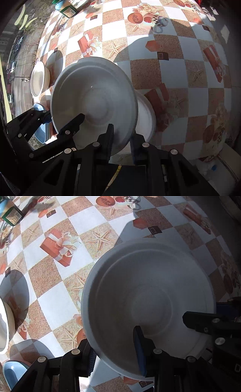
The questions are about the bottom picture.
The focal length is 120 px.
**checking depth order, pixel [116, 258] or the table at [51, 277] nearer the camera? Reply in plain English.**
Of the table at [51, 277] and pixel [116, 258], the one nearer the lens is pixel [116, 258].

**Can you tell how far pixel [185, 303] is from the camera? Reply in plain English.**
The camera depth at pixel [185, 303] is 119 mm.

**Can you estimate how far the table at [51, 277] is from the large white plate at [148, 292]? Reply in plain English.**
distance from the large white plate at [148, 292] to the table at [51, 277] is roughly 165 mm

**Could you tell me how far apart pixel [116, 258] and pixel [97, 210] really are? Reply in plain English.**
From pixel [116, 258] to pixel [97, 210] it is 176 mm.

